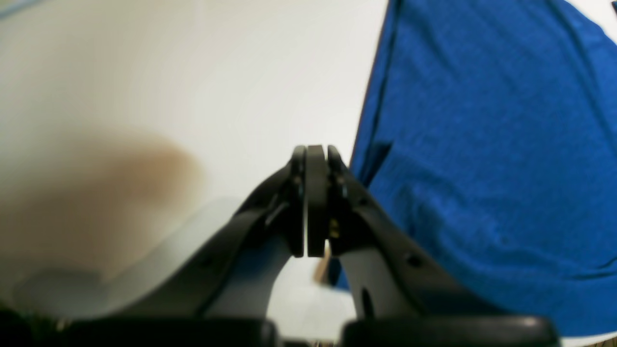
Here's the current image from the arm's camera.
Q: What's nearer the camera in this picture, the surface at (50, 235) or the surface at (460, 250)? Use a full sentence.
A: Comparing the surface at (50, 235) with the surface at (460, 250), the nearer to the camera is the surface at (50, 235).
Q: If you measured straight from the surface at (415, 83) to the surface at (261, 47) with a ruler, what would you get? Measure in cm. Use a full sentence.
A: The 3D distance between the surface at (415, 83) and the surface at (261, 47) comes to 13.0 centimetres.
Q: Please report the distance between the lens and the surface at (432, 69). Measure in cm. Use a full sentence.
A: The surface at (432, 69) lies at roughly 22.9 centimetres from the camera.
Q: Verify: the surface at (415, 83) has smaller depth from the camera than the surface at (20, 119). (Y/N)
A: N.
Q: Depth-wise, which is further back, the surface at (188, 243) or the surface at (261, 47)? Use a full sentence.
A: From the camera's viewpoint, the farther of the surface at (188, 243) and the surface at (261, 47) is the surface at (261, 47).
Q: Between the surface at (432, 69) and the surface at (50, 235), how far is it? Measure in cm. Use a full sentence.
A: Measured in 3D, the distance from the surface at (50, 235) to the surface at (432, 69) is 30.4 centimetres.
